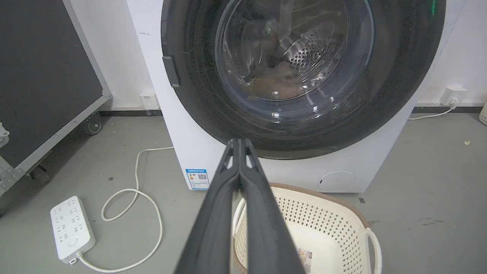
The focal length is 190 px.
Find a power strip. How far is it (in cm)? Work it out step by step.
Position in the image: (71, 227)
Edge pixels: (54, 236), (89, 224)
Size in the image = √((89 - 54)² + (236 - 224)²) = 37 px
Physical size ≈ 11.2 cm
Depth = focal length × physical size / size in the image = 190 × 11.2 / 37 = 57.5 cm
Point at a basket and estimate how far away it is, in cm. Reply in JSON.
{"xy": [330, 232], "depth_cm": 52.6}
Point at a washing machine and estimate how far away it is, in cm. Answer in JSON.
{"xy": [296, 74], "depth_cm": 42.9}
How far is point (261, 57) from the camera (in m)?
0.410
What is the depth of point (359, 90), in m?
0.377
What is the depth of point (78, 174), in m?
0.813
